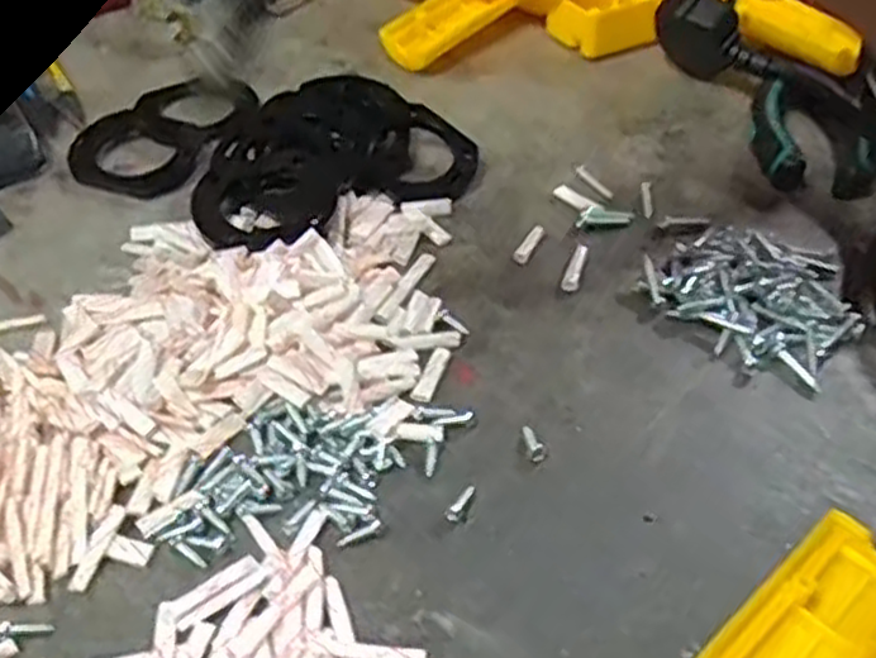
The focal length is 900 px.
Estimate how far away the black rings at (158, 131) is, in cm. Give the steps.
Edges: (82, 184), (254, 90)
Actual size ~ 9.1 cm
Size in pixels = sqrt((254 - 82)**2 + (184 - 90)**2) = 196 px
Depth = focal length * actual size / size in pixels = 900 * 9.1 / 196 = 41.8 cm
